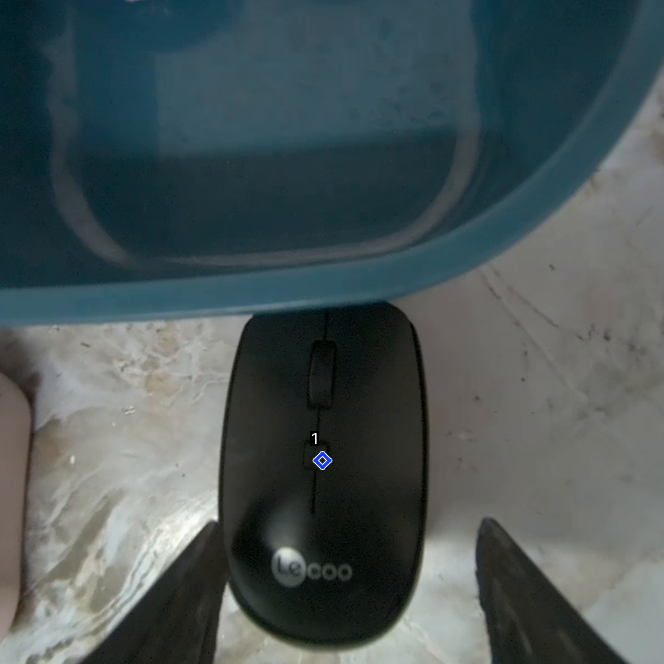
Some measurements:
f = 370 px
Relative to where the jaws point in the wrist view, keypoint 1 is 0.02 m up.
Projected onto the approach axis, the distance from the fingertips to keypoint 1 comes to 0.01 m.
